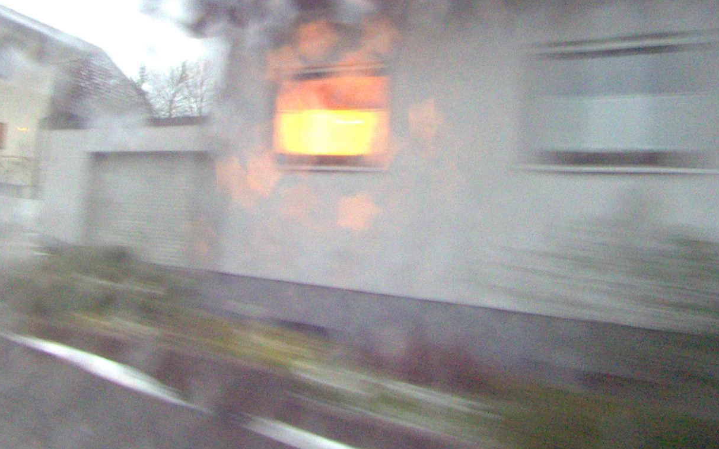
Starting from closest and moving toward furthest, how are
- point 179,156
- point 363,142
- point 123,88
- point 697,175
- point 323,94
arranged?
point 697,175, point 363,142, point 323,94, point 179,156, point 123,88

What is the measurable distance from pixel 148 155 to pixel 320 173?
6507mm

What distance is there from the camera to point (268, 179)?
630cm

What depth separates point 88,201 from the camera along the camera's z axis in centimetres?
1168

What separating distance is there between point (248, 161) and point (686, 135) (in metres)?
4.04

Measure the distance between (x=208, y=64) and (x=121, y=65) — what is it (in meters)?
28.9

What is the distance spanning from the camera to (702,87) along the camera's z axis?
4.79m

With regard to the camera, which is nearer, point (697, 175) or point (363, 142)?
point (697, 175)

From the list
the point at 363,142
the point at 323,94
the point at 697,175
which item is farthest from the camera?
the point at 323,94

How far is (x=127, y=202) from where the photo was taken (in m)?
11.5

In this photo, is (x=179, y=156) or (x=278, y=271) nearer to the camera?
(x=278, y=271)

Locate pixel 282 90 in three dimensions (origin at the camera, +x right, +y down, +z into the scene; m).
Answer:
(-0.84, -1.40, 6.29)

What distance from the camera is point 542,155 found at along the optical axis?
5.19 meters

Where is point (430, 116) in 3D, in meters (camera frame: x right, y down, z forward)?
(0.64, -0.98, 5.60)

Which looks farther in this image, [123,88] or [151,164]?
[123,88]

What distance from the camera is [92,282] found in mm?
5477

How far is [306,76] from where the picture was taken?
6.31m

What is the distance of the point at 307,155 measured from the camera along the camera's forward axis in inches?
249

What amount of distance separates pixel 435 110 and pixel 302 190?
1.55m

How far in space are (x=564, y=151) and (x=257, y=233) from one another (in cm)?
308

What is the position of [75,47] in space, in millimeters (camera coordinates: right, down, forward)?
(-11907, -7162, 23040)

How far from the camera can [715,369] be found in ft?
9.69

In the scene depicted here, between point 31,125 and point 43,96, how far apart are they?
4.67 feet
